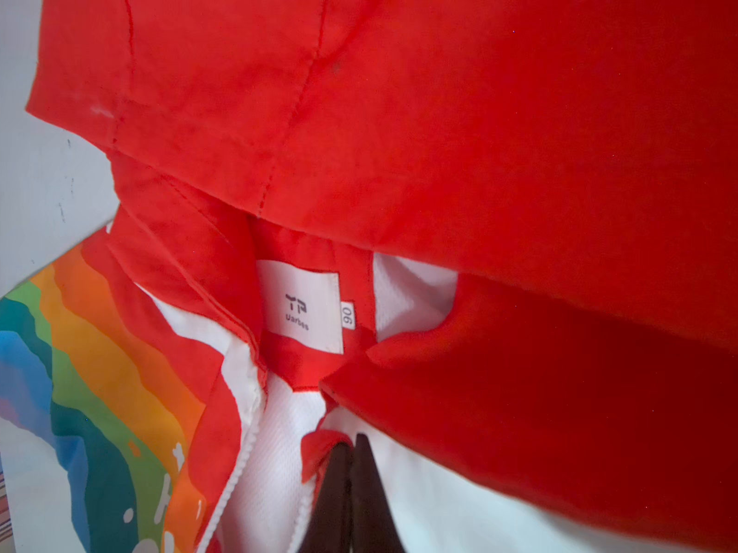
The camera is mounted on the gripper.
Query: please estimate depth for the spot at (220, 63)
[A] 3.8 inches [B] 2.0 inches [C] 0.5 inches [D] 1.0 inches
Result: A
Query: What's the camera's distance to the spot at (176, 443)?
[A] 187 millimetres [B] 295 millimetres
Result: A
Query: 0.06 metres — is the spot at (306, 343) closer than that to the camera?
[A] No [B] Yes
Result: A
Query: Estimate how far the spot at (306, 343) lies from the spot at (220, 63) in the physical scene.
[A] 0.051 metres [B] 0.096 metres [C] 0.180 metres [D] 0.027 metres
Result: B
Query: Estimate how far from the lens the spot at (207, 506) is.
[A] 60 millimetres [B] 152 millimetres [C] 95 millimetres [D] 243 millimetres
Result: B
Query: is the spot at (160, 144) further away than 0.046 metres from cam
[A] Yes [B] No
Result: A
